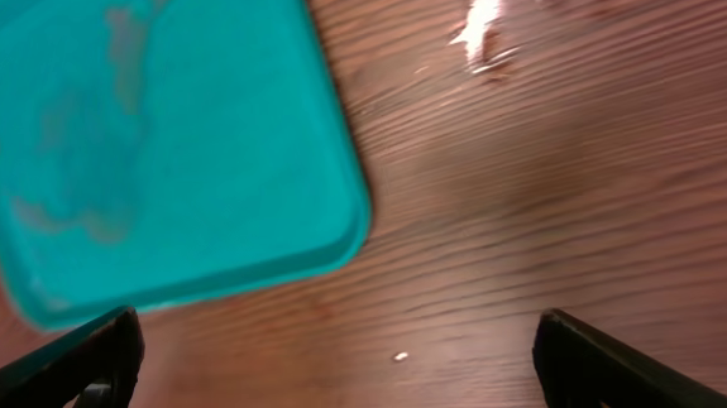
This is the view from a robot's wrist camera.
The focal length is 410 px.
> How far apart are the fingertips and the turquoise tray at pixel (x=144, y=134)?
0.298 meters.
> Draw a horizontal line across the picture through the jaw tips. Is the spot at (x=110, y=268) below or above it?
Above.
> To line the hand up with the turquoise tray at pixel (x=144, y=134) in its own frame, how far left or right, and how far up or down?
Left by 0.160 meters / down by 0.035 meters.
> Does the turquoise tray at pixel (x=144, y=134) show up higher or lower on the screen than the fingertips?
Higher.
